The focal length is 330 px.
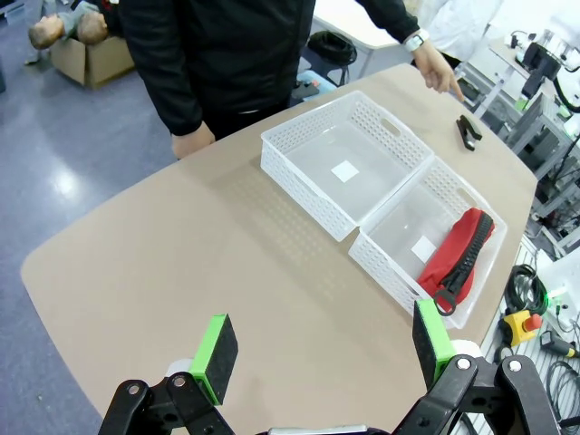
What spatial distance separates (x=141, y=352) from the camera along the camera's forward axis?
0.366 m

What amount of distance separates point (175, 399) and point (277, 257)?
40.6 cm

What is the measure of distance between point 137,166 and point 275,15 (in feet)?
4.363

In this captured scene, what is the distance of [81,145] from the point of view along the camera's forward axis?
5.184 ft

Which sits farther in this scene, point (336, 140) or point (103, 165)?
point (103, 165)

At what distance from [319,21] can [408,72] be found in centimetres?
37.4

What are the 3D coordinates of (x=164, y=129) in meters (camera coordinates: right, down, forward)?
(-0.733, -0.541, 1.749)

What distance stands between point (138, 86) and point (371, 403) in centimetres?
219.6

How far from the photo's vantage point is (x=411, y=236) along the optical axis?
0.577m

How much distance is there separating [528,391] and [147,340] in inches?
16.27

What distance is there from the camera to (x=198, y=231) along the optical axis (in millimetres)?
477

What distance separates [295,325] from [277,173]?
0.814 ft

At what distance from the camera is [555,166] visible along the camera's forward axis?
2.200m

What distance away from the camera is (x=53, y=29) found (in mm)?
1395

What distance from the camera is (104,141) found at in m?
1.624

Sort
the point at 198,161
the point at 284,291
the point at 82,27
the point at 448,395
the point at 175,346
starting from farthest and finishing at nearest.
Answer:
the point at 82,27 → the point at 198,161 → the point at 284,291 → the point at 175,346 → the point at 448,395

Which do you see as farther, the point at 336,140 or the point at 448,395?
the point at 336,140

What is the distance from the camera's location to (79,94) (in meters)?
1.769

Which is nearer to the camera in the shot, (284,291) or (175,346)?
(175,346)

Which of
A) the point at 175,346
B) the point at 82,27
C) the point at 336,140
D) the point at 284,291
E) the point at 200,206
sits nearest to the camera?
the point at 175,346

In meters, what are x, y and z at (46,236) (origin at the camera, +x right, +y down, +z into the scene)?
(-1.177, 0.063, 1.272)

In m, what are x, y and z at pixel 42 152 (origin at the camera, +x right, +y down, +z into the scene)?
(-1.452, -0.409, 1.492)

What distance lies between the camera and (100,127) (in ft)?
5.482
